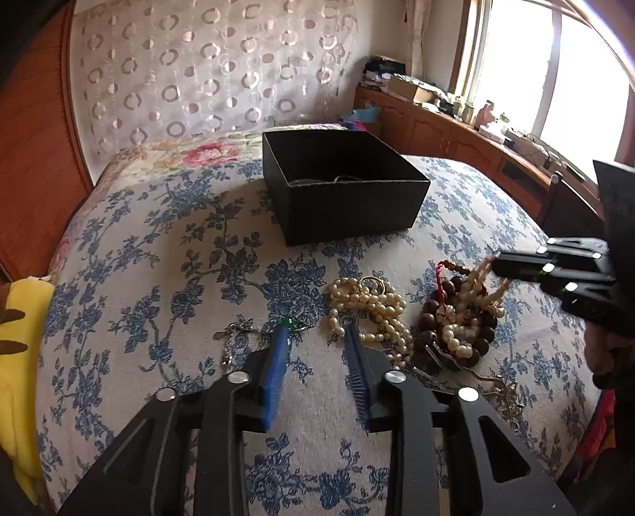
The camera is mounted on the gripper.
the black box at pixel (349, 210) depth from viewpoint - 185 mm
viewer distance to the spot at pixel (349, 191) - 171 mm
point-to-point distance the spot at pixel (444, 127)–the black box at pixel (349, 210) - 1534 mm
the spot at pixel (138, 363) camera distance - 119 mm
